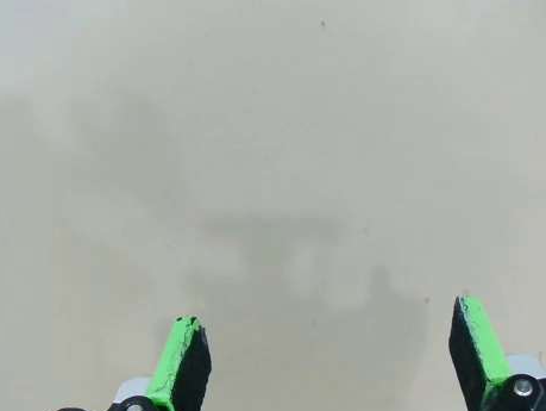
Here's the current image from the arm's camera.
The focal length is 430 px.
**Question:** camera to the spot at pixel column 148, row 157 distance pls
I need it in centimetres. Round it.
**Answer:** 25

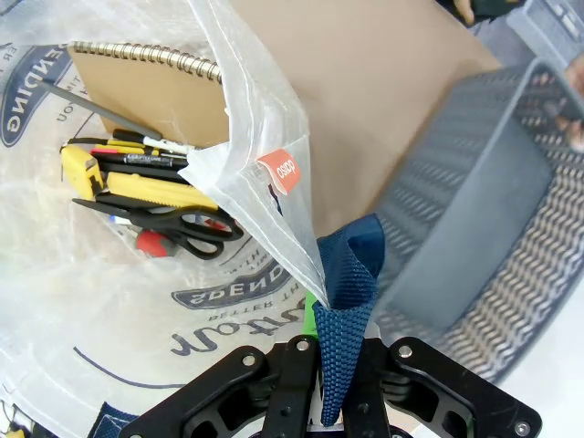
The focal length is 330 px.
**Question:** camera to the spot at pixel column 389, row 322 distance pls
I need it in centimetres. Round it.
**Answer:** 41

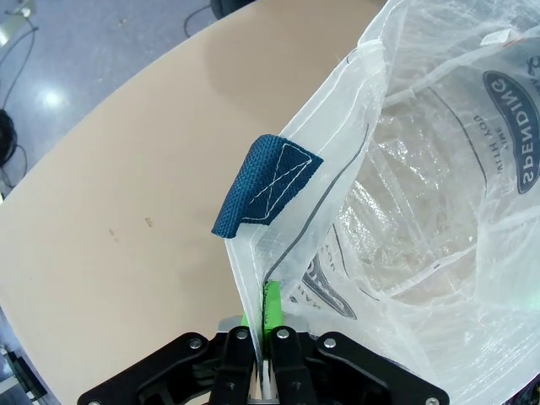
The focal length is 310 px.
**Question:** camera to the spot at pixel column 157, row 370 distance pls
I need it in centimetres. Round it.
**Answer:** 8

